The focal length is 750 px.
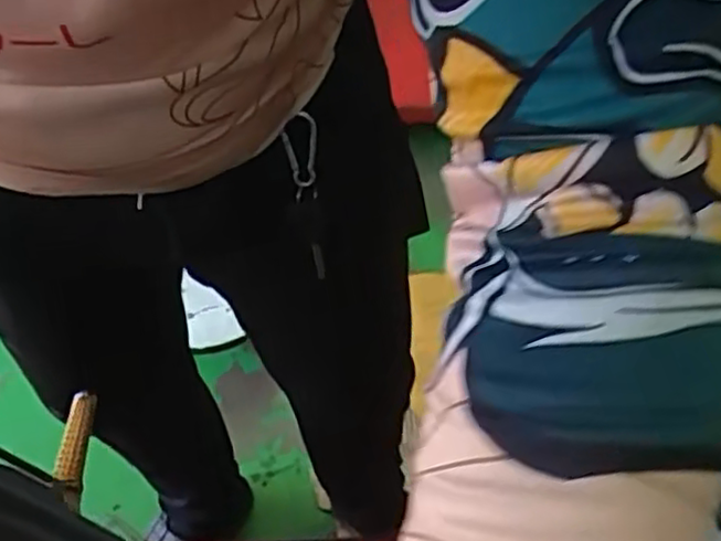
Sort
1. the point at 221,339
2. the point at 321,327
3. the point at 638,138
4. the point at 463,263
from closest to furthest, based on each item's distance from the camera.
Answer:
the point at 638,138 → the point at 463,263 → the point at 321,327 → the point at 221,339

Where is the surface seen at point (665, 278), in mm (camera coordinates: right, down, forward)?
(76, 2, 185)

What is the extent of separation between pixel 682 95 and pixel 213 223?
1.364 feet

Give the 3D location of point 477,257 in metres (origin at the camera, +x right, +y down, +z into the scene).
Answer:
(0.036, -0.004, 0.227)

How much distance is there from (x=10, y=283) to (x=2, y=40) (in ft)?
1.41

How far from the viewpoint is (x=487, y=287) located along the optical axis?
0.21 meters

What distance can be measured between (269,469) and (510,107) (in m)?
1.14

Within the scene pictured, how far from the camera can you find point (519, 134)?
7.81 inches

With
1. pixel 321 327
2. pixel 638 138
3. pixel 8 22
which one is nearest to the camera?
pixel 638 138

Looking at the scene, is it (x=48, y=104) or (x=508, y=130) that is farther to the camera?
(x=48, y=104)

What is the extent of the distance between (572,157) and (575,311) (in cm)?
4.0

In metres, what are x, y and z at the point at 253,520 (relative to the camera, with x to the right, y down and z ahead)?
(-0.169, 0.395, 1.202)

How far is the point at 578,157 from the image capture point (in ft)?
0.63

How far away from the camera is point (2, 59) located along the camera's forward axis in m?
0.28

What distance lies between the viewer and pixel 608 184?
0.19 metres

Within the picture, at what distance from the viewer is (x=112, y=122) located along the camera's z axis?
365 mm

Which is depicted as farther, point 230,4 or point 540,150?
point 230,4

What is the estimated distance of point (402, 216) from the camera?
624 mm

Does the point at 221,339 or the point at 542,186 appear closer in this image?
the point at 542,186

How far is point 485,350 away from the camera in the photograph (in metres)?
0.20

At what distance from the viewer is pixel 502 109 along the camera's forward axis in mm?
200

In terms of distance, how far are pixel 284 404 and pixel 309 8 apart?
1015 mm

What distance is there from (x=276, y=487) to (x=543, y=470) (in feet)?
3.67
